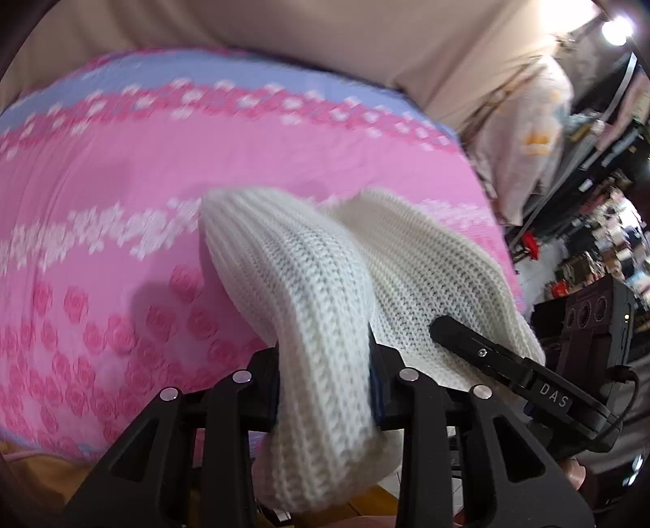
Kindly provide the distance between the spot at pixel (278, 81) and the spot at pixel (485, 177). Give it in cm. approximately 68.3 centimeters
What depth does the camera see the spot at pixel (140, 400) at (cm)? approximately 16.4 centimeters
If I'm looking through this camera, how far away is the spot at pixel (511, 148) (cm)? approximately 56.9 centimeters
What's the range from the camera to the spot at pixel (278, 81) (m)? approximately 0.438 meters
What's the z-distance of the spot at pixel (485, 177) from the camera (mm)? approximately 669 millimeters
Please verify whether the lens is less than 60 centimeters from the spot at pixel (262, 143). yes
